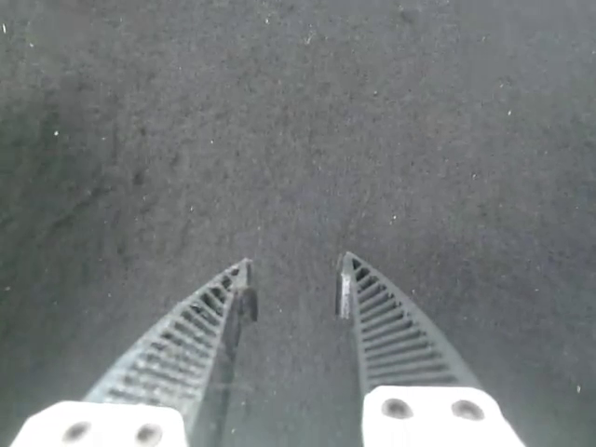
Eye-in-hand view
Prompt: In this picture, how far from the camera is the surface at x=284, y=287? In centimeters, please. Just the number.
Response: 17.9

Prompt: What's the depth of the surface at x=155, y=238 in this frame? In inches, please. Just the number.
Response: 7.4

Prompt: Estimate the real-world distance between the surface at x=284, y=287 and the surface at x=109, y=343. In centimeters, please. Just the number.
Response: 7.7

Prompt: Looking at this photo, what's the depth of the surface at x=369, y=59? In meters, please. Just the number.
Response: 0.208

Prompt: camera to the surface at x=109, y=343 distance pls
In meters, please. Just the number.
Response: 0.177

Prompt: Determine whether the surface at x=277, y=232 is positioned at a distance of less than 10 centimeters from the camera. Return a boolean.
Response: False

